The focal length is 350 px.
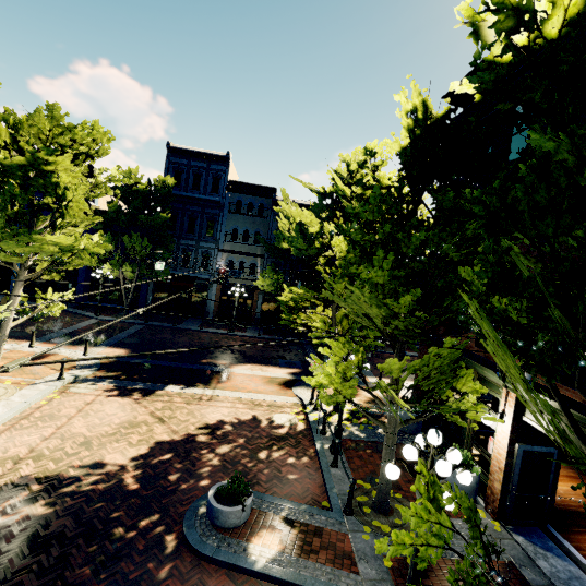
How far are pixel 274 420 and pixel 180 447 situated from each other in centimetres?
380

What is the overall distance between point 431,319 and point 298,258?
19635 millimetres

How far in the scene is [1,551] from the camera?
7.24 metres

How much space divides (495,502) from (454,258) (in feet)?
24.3

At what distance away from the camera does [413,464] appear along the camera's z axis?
11870mm

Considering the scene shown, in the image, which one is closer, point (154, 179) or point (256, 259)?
point (154, 179)

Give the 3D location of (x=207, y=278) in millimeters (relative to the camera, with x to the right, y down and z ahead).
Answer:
(-7299, -1303, 30542)

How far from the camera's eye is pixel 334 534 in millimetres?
8457

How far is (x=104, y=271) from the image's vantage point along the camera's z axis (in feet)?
86.0

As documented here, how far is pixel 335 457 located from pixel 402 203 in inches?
310

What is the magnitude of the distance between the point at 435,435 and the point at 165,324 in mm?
24087

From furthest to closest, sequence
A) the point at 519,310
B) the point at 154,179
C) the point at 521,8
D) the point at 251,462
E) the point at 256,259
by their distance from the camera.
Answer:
the point at 256,259 > the point at 154,179 > the point at 251,462 > the point at 519,310 > the point at 521,8

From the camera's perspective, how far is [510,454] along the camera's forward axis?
932 centimetres

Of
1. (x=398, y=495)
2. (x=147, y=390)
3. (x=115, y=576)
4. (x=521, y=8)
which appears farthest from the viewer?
(x=147, y=390)

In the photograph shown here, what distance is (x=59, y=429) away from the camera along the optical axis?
1156 cm

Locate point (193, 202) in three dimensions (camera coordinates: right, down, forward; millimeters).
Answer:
(-8468, -7834, 29949)

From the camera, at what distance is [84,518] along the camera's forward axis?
8230mm

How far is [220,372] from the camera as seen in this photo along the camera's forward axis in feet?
60.6

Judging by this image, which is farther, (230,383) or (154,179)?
(154,179)

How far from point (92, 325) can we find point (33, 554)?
752 inches

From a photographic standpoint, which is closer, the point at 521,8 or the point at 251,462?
the point at 521,8

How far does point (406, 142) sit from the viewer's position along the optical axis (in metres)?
8.31

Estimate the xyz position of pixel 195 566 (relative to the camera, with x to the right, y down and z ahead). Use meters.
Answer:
(-1.90, 5.40, 7.37)
